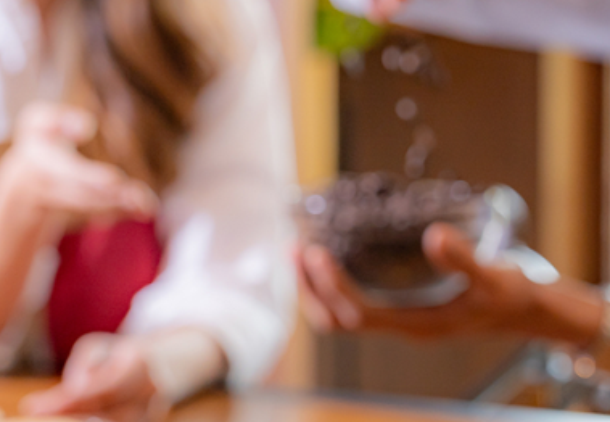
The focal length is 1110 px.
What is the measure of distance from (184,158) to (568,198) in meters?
1.03

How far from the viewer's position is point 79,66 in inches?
65.8

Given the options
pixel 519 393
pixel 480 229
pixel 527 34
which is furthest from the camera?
pixel 519 393

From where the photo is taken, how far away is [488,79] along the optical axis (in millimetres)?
2241

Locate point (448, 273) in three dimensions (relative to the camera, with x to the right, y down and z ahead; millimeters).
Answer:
(142, 61, 1094)

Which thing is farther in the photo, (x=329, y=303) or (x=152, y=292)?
(x=152, y=292)

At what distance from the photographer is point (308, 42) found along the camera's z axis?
84.0 inches

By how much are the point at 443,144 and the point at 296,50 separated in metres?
0.37

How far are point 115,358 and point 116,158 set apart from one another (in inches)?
20.2

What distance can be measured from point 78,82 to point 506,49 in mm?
932

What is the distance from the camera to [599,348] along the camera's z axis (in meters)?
1.06

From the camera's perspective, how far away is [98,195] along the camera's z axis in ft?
4.41

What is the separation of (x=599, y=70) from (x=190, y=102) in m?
1.11

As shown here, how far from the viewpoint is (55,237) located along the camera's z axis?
160cm

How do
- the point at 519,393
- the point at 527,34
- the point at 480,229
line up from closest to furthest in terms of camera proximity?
the point at 480,229 → the point at 527,34 → the point at 519,393

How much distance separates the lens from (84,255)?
5.34ft

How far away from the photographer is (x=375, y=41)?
216 centimetres

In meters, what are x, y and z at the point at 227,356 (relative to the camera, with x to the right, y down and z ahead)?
(-0.09, 0.18, 1.39)

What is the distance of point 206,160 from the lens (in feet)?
5.49

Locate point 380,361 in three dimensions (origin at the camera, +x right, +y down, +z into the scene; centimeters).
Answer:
(15, 30, 225)

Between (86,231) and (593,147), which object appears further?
(593,147)

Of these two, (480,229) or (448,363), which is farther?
(448,363)

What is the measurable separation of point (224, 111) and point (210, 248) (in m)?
0.22
